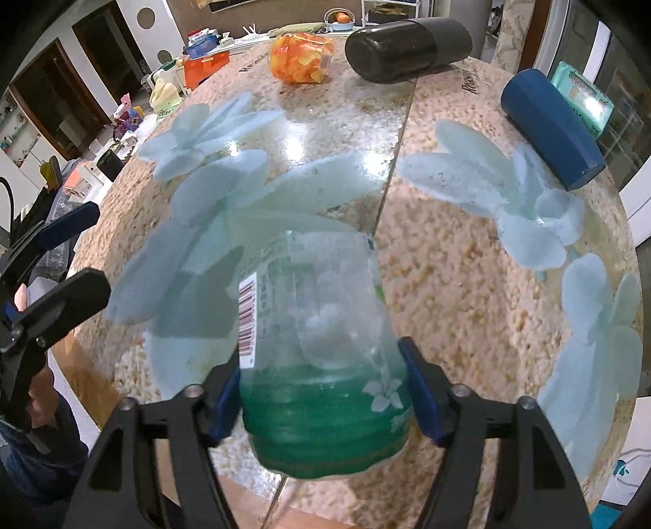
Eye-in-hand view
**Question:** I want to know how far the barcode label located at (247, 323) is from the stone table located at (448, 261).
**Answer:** My estimate is 11.5 cm.

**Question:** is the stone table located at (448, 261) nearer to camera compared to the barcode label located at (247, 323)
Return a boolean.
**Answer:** False

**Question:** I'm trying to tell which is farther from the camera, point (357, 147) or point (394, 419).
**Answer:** The more distant is point (357, 147).

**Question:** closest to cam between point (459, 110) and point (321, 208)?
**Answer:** Point (321, 208) is nearer the lens.

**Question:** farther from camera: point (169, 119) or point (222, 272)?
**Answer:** Point (169, 119) is deeper.

